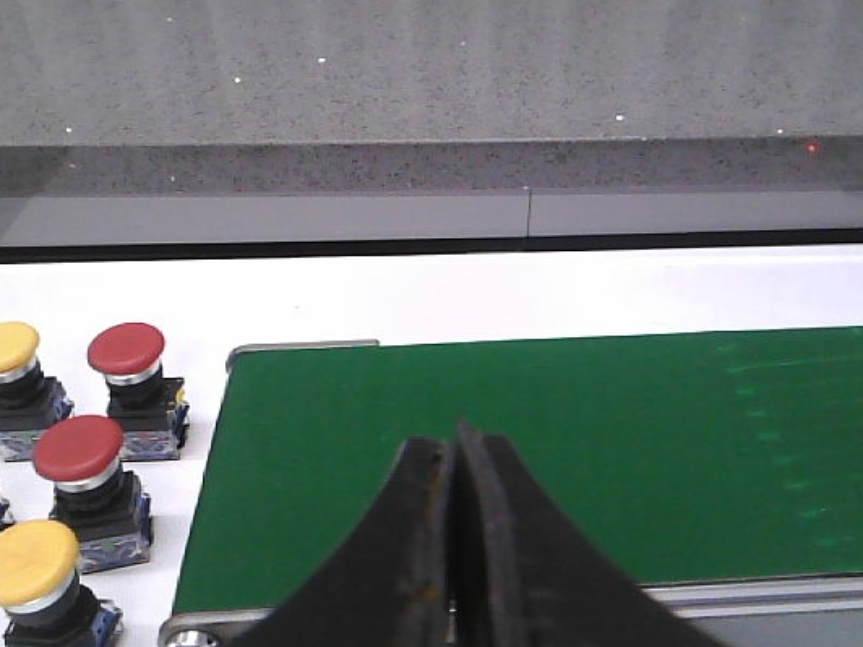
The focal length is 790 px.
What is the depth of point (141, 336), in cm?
41.7
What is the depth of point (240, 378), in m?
0.401
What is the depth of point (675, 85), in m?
0.623
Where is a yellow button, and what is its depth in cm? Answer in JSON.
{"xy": [30, 560], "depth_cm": 31.1}
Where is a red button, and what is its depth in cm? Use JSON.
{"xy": [77, 451], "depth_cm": 35.4}
